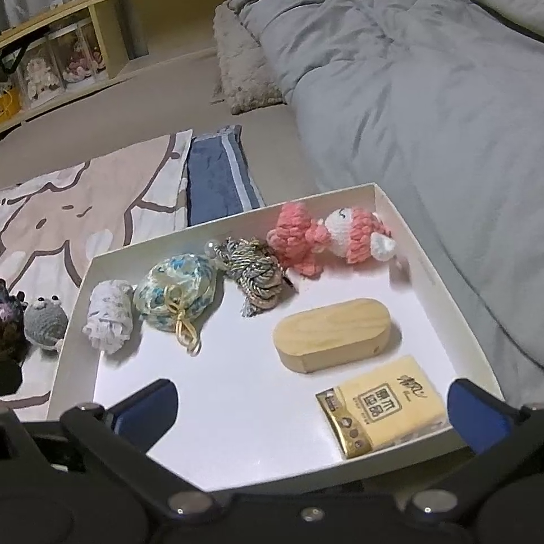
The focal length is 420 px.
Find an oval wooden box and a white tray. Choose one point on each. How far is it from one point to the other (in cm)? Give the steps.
Oval wooden box: pixel (333, 333), depth ≈ 31.4 cm
White tray: pixel (437, 277), depth ≈ 30.6 cm
Gap in the image plane ≈ 8.9 cm
Depth gap = 31.4 − 30.6 = 0.8 cm
Distance = √(gap in the image plane² + depth gap²) = √(8.9² + 0.8²) = 8.9 cm
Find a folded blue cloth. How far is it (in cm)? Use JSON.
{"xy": [218, 176], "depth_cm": 56.6}
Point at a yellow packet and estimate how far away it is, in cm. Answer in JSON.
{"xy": [383, 406], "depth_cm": 25.8}
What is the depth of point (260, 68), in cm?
76.8
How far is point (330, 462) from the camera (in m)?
0.263
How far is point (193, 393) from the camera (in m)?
0.319
